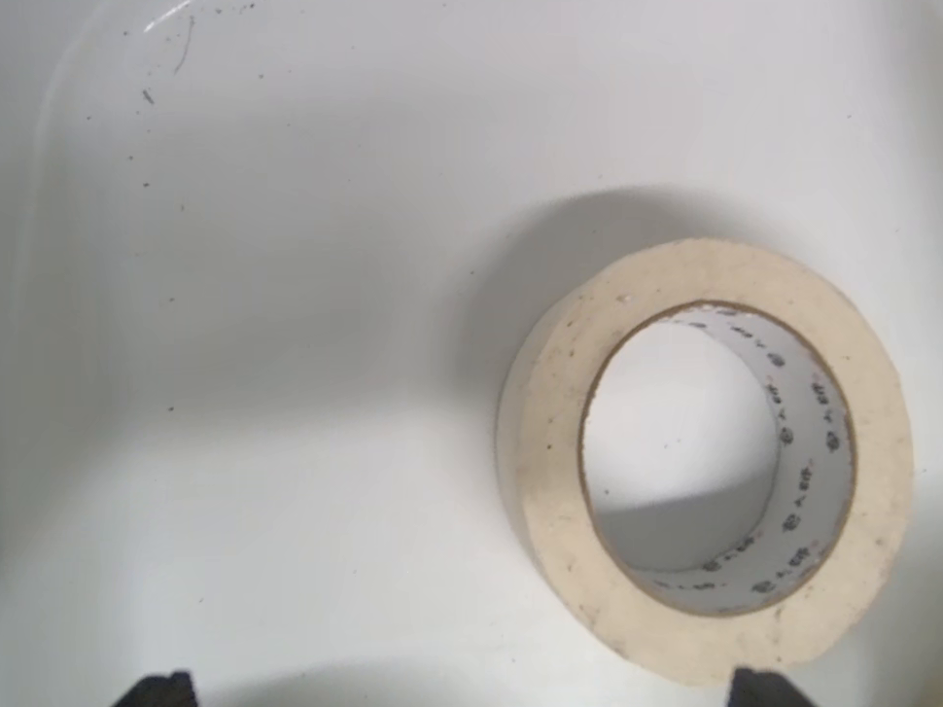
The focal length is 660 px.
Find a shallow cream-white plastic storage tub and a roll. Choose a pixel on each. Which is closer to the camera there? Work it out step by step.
Shallow cream-white plastic storage tub: pixel (243, 62), depth ≈ 21.9 cm
Roll: pixel (761, 606), depth ≈ 16.9 cm
Comparison: 16.9 < 21.9
Closer to the camera: roll
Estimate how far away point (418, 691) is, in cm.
20.7
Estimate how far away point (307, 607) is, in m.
0.208
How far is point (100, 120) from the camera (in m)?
0.212
